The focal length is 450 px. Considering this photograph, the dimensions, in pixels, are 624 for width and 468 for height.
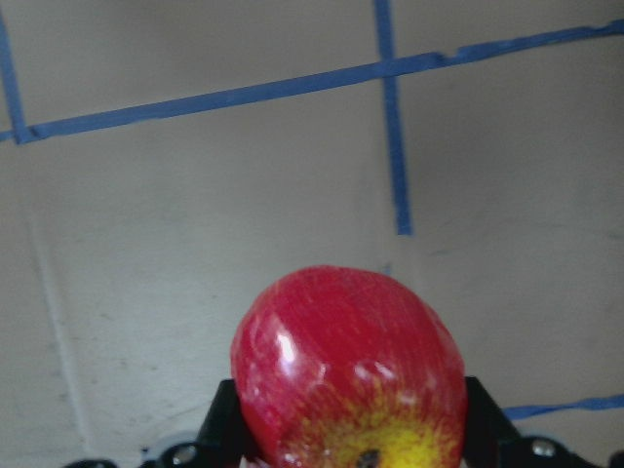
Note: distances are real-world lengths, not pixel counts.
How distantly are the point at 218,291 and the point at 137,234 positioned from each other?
0.066 meters

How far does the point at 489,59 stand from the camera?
0.273 metres

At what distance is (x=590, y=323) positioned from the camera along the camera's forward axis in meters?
0.296

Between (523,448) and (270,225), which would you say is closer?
(523,448)

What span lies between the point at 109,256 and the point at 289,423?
22.7 centimetres

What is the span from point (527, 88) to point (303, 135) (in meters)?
0.140

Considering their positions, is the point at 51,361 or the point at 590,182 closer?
the point at 590,182

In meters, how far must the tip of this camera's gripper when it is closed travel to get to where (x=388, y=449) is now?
0.033

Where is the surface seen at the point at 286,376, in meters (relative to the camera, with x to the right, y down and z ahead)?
(-0.009, 0.042, 0.130)

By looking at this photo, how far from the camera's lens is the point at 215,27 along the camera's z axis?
11.00 inches

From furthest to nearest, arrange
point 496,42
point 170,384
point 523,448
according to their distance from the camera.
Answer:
point 170,384
point 496,42
point 523,448

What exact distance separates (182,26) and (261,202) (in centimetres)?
11.9

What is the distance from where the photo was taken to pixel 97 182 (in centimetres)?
29.9

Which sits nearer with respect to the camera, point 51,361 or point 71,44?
point 71,44

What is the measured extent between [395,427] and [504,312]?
20.2cm

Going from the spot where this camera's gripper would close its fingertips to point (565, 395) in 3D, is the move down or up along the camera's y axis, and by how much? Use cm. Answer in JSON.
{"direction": "down", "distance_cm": 5.2}

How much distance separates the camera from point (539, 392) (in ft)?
1.002

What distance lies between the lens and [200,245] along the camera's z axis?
30.2 cm

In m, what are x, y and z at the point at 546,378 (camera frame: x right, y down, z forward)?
(0.154, 0.100, 0.304)

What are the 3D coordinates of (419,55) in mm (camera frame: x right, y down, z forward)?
(62, -108, 275)

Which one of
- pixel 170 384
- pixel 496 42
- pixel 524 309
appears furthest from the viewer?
pixel 170 384

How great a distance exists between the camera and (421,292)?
0.981 feet

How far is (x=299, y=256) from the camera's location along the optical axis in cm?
29.9

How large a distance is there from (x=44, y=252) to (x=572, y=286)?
1.164 ft

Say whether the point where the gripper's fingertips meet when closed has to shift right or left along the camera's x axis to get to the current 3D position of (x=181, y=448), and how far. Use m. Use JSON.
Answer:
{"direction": "left", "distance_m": 0.043}

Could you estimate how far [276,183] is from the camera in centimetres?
29.2

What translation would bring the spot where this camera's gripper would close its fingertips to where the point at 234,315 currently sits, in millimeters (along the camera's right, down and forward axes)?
(-68, -2, 149)
